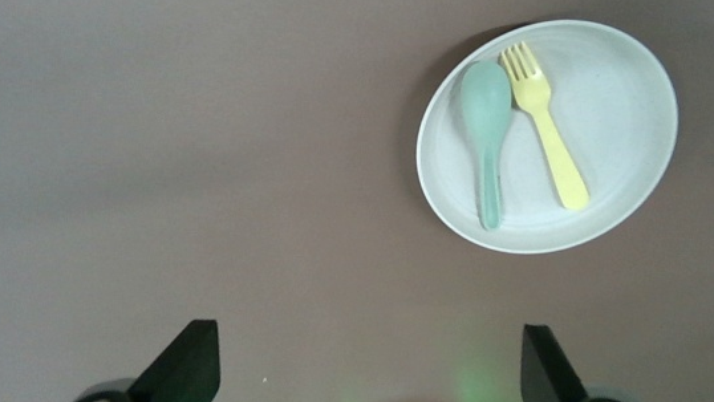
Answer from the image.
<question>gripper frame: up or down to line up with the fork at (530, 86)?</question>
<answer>up</answer>
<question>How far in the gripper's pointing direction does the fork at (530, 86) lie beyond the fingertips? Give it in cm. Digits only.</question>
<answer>22.0</answer>
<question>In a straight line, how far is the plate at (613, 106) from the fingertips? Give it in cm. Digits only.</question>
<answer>31.1</answer>
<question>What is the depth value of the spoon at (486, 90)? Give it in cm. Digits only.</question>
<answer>36.7</answer>
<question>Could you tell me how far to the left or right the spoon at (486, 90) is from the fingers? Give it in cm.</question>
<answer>6.9 to the right</answer>
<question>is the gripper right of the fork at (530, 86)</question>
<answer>No.</answer>
